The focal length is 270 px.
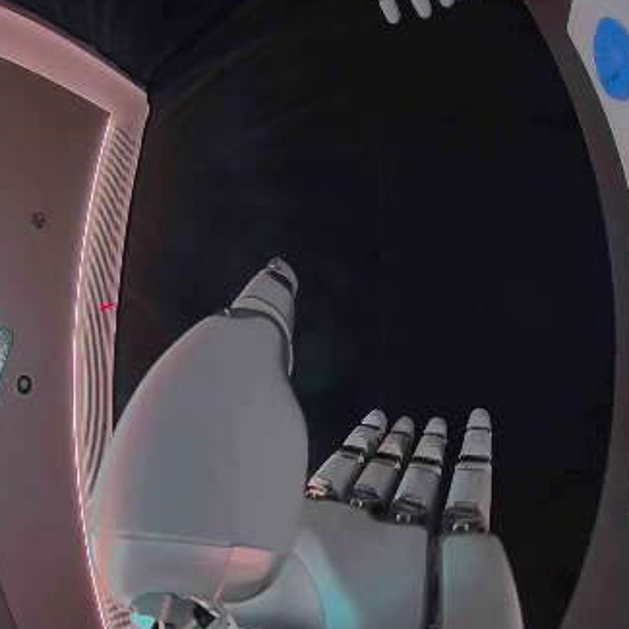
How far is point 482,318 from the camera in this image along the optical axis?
0.52 meters

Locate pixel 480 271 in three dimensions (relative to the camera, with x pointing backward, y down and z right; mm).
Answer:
(-543, -84, 382)

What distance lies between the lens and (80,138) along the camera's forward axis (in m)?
1.09

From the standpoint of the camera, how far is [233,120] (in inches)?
38.43

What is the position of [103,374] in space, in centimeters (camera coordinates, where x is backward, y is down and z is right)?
(-109.4, 23.2, -110.7)

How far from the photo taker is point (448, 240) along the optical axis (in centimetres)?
59.5

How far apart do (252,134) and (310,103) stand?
244 mm

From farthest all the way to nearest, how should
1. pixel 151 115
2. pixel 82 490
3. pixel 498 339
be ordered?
pixel 151 115 > pixel 82 490 > pixel 498 339

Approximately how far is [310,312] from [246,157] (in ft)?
1.81

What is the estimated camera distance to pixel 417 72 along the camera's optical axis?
0.64 metres

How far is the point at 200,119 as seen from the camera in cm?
109.1

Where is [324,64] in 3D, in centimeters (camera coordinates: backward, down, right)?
(-81.3, -72.6, 4.9)

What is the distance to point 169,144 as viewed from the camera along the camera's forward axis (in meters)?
1.19

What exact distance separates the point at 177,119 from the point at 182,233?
65.3 cm

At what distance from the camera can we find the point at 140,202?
1238mm

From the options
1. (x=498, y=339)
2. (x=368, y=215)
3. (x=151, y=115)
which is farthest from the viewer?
(x=151, y=115)

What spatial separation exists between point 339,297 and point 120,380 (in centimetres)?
117.1

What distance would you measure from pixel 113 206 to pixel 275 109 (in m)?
1.08

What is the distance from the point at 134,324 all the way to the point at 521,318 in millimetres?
1458

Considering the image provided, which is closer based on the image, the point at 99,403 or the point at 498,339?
the point at 498,339

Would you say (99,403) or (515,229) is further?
(99,403)

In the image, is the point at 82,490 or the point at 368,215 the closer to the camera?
the point at 368,215

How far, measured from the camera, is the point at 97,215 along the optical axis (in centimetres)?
115.2
